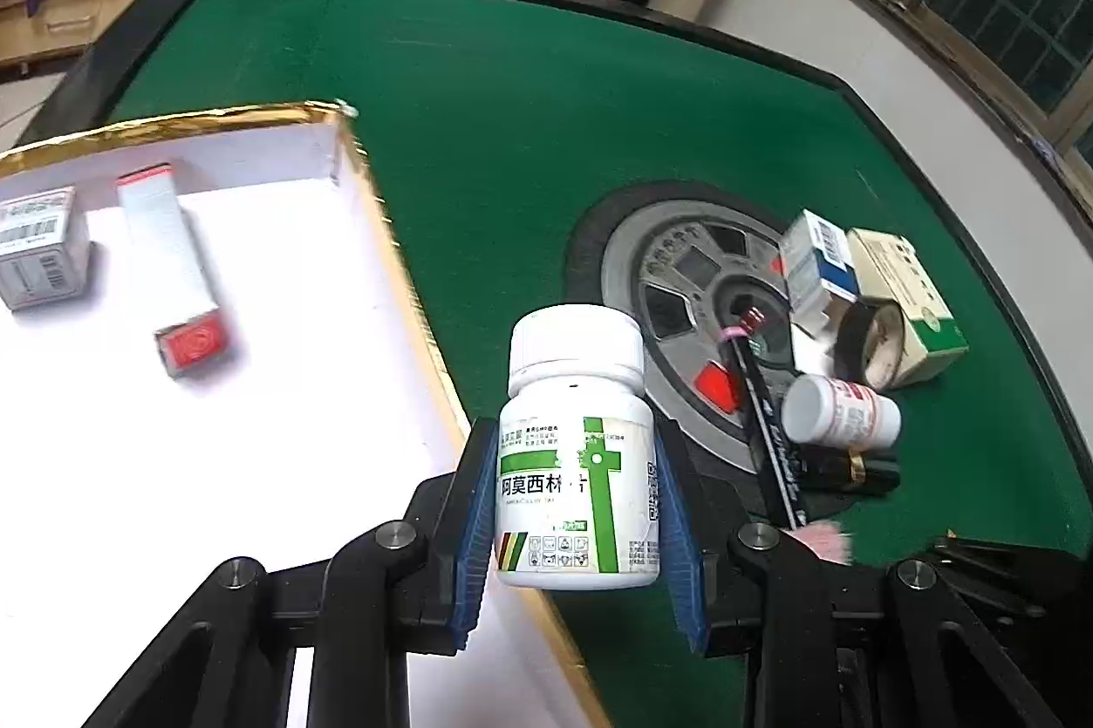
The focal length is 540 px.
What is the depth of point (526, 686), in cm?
15.0
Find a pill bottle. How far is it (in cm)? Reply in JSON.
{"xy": [577, 465], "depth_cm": 9.6}
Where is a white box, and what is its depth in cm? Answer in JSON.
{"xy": [179, 308], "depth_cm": 15.6}
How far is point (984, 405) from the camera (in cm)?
34.5
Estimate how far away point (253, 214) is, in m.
0.223
